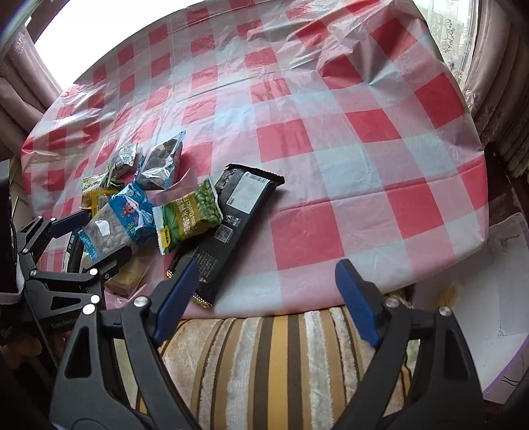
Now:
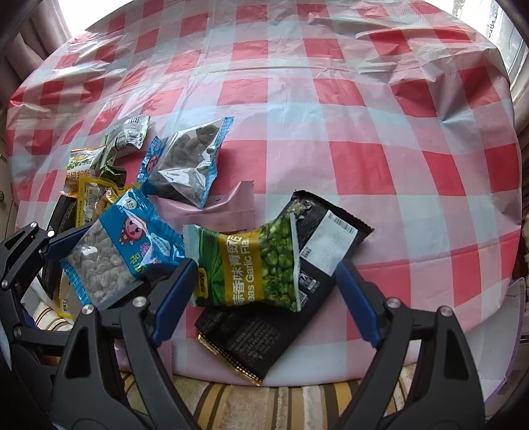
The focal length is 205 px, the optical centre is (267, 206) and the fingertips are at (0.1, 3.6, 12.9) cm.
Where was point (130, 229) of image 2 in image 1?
[128, 207]
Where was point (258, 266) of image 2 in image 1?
[195, 203]
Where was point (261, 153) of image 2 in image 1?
[208, 149]
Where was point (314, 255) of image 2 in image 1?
[236, 201]
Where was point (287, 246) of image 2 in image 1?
[209, 192]
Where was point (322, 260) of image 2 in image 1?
[242, 204]
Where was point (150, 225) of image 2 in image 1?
[141, 205]
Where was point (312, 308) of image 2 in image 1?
[238, 239]
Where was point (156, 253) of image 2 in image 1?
[143, 221]
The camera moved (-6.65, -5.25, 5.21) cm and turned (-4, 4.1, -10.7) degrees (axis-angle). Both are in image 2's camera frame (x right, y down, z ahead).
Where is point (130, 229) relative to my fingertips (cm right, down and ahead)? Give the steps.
Match in image 1: (128, 207)
Lens distortion: too large to triangulate
Depth by eye ~ 11.2 cm
Right of the camera ~ -9.0 cm
Down from the camera ~ 1.5 cm
Offset = (right, down, depth) - fingertips = (-9.0, 1.5, 11.2) - (0.1, 3.6, 12.9) = (-9.1, -2.1, -1.7) cm
If I closed now, would that point be between the fingertips? no
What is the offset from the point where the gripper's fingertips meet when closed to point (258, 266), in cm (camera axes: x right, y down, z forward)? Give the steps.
Match in image 1: (195, 203)
Lens distortion: small
Without the rotation = (195, 203) rotated by (4, -4.1, 10.7) degrees = (181, 173)
Shift in y = 173 - 266 = -93 px
Pixels from centre = 173 - 206 = -33 px
Depth = (focal length * move down - pixels from centre * move ahead) / shift = (205 * (-5.25) - (-33) * 5.21) / (-93) = (-1076.25 - (-171.93)) / (-93) = -904.32 / (-93) = 9.7 cm
Right of the camera = (x - centre x) * depth / focal length = (258 - 267) * 9.7 / 205 = -0.4 cm
Down from the camera = (y - centre y) * depth / focal length = (266 - 206) * 9.7 / 205 = 2.8 cm
Offset = (right, down, depth) - fingertips = (-0.4, 2.8, 9.7) - (0.1, 3.6, 12.9) = (-0.5, -0.8, -3.2) cm
If I closed now, would that point be between the fingertips? maybe
